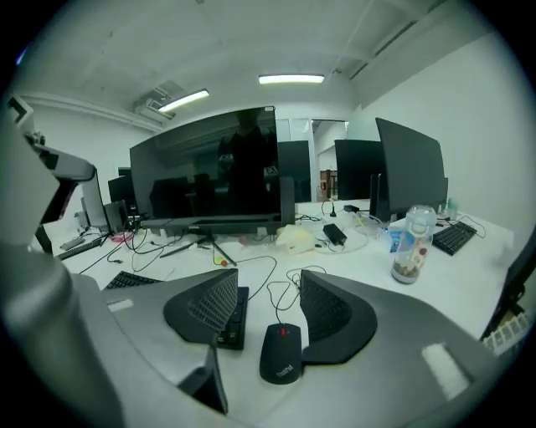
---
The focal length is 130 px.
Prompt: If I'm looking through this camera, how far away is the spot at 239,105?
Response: 93.2 in

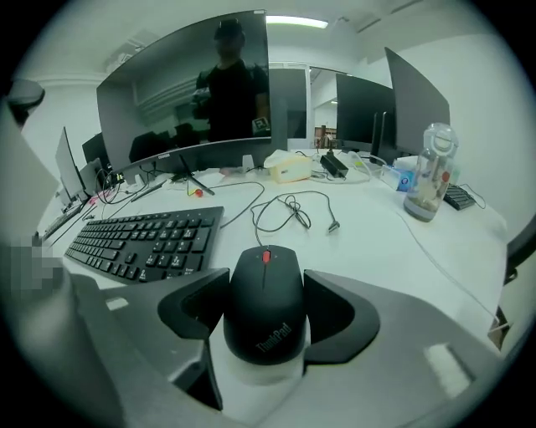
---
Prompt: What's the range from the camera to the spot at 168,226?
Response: 5.9 in

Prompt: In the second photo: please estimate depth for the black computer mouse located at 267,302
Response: 3.2 in

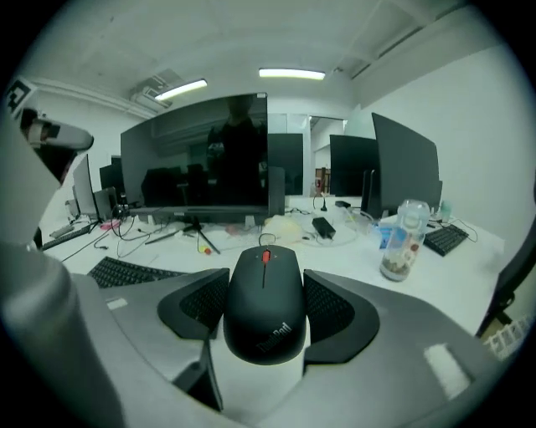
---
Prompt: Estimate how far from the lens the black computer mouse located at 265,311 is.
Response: 2.4 in

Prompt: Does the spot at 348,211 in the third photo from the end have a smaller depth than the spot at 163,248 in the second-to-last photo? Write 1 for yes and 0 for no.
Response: 0

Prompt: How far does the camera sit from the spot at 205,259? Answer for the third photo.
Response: 12.9 in

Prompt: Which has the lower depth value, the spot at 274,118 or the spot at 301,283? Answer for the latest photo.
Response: the spot at 301,283

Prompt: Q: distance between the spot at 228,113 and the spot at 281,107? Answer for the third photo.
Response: 112.6 in

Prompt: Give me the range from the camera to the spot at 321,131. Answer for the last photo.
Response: 99.7 in

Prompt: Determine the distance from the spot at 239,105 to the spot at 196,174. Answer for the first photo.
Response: 121.4 in

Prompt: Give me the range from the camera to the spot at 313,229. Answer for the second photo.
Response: 7.3 in

